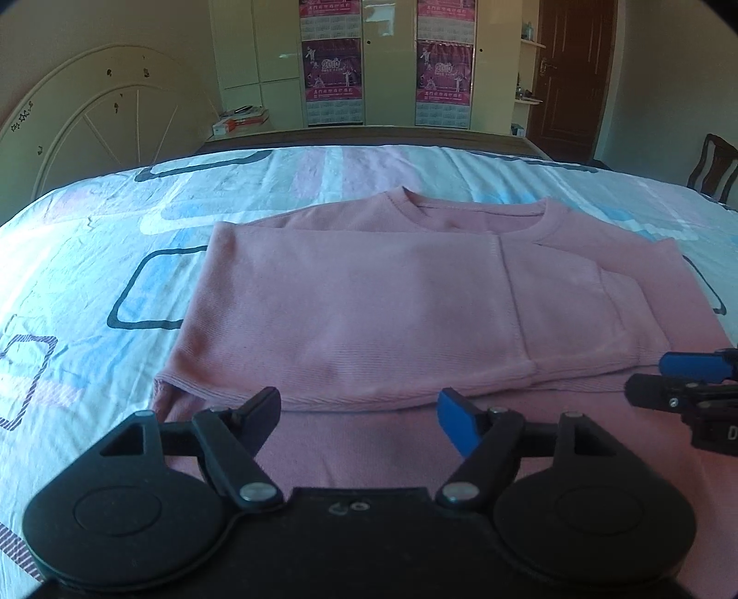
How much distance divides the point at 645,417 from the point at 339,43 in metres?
2.488

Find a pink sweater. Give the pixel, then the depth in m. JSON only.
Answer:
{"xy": [369, 304], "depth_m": 0.242}

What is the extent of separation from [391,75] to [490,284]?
2334 millimetres

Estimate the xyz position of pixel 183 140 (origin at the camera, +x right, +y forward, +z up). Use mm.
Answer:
(-984, 1545, 955)

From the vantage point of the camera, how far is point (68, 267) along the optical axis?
0.312 meters

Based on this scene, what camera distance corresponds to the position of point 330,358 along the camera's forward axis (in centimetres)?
21.5

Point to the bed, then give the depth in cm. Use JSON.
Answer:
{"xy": [83, 258], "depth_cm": 32.2}

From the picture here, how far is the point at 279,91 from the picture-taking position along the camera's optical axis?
1.999 metres

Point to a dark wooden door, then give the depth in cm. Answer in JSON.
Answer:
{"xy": [572, 74], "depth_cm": 210.0}

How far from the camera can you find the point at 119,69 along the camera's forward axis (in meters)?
0.873

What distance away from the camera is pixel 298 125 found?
218.8cm

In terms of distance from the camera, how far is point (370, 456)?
0.173m

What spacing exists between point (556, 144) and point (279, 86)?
8.314ft

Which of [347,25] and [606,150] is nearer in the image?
[347,25]

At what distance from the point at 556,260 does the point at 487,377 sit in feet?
0.501

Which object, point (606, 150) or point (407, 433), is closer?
point (407, 433)

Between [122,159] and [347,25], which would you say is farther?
[347,25]

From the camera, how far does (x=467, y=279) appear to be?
253mm

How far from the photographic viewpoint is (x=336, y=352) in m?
0.218

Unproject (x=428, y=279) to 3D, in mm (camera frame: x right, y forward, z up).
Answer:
(51, 253, 25)
